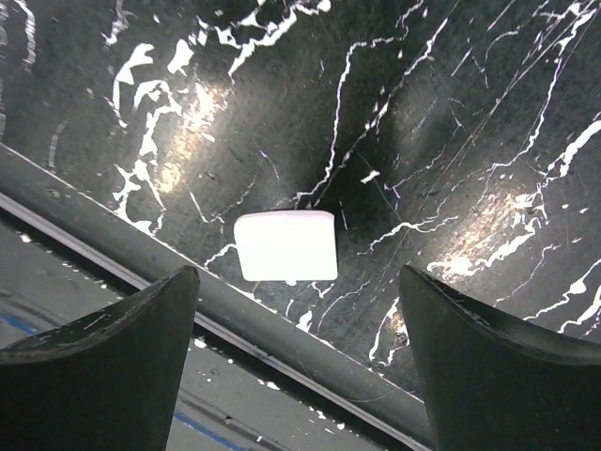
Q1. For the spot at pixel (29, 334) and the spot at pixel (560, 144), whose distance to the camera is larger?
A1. spot at pixel (29, 334)

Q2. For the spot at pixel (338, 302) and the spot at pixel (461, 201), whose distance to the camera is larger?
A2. spot at pixel (338, 302)

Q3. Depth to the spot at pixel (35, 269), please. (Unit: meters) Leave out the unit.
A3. 0.210

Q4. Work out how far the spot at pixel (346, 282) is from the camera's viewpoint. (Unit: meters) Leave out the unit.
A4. 0.190

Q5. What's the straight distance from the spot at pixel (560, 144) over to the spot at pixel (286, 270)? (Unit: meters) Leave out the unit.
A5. 0.135

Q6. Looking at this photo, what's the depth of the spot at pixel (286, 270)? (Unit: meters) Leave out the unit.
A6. 0.188

